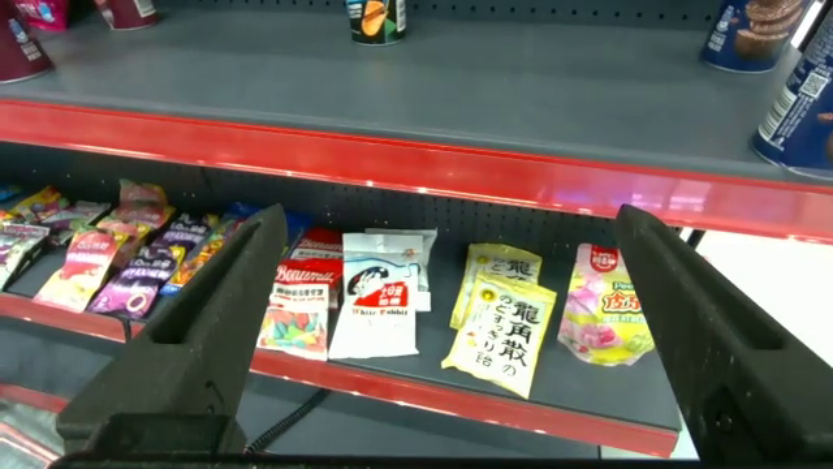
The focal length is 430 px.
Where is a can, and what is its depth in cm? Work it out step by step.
Pixel: (378, 31)
Endpoints: (350, 22), (405, 22)
Apparent size = 405 - 350 = 55 px
True size ≈ 6.0 cm
Depth = focal length × true size / apparent size = 430 × 6.0 / 55 = 46.9 cm
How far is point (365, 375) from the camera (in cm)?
65.3
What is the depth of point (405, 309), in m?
0.677
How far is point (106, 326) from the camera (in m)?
0.739
